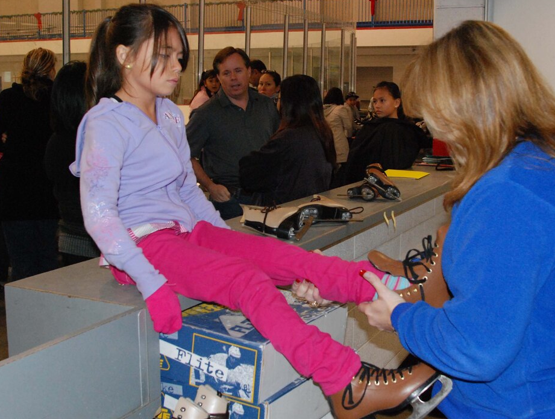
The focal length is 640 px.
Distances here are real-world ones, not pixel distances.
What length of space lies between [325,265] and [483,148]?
2.32ft

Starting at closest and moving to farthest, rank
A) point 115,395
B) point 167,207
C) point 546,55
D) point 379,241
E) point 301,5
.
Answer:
point 115,395, point 167,207, point 379,241, point 546,55, point 301,5

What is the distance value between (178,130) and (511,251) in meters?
1.22

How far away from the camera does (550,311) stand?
48.0 inches

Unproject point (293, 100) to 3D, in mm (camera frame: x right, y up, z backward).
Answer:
(91, 637, -3704)

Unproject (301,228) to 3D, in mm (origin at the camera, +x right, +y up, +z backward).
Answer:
(88, -73, -2396)

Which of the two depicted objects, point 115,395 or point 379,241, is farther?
point 379,241

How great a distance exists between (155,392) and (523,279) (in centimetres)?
104

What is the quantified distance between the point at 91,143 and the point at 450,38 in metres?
0.93

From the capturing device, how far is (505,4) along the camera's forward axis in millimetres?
6257

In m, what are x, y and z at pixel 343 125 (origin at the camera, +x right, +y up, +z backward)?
(0.81, 1.04, -7.85)

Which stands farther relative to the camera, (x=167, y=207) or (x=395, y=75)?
(x=395, y=75)

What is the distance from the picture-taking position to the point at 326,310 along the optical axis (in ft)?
6.24

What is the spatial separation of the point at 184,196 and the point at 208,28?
855cm

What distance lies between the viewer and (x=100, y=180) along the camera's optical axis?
63.8 inches

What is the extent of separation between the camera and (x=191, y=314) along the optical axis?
5.95ft

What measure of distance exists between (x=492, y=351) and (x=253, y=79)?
18.0 ft

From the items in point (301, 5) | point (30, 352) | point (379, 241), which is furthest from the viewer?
point (301, 5)

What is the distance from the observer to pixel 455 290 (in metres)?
1.25

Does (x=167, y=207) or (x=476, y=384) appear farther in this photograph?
(x=167, y=207)

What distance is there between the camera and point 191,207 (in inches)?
84.9

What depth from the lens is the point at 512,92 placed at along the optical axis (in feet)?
4.10

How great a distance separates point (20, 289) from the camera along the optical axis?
1728 mm
